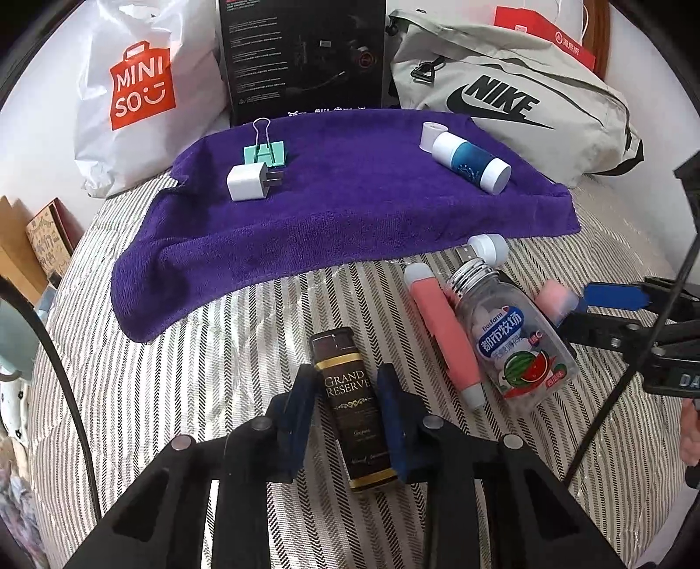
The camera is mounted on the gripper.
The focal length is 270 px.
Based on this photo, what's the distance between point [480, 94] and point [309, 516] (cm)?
Around 42.7 centimetres.
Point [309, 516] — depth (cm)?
Around 8.8 centimetres.
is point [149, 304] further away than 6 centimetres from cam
Yes.
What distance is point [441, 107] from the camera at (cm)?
Around 27.4 centimetres.
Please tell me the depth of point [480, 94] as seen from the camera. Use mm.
Around 231 millimetres.
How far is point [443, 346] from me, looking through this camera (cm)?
Around 12.4 centimetres.
